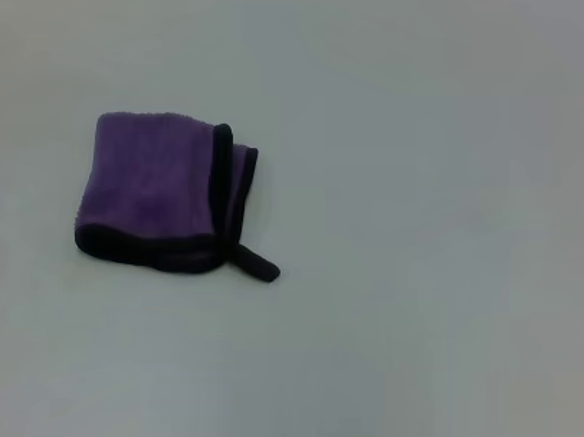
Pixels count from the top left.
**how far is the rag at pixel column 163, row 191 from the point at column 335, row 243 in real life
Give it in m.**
They're about 0.12 m apart.

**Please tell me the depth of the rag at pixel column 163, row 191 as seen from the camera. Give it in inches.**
I'd say 22 in.

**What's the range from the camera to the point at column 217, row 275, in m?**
Its depth is about 0.56 m.

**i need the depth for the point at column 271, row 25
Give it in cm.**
It's roughly 70 cm from the lens.

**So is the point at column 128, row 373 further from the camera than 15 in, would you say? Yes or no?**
Yes.

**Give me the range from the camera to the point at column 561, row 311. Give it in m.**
The camera is 0.57 m from the point at column 561, row 311.

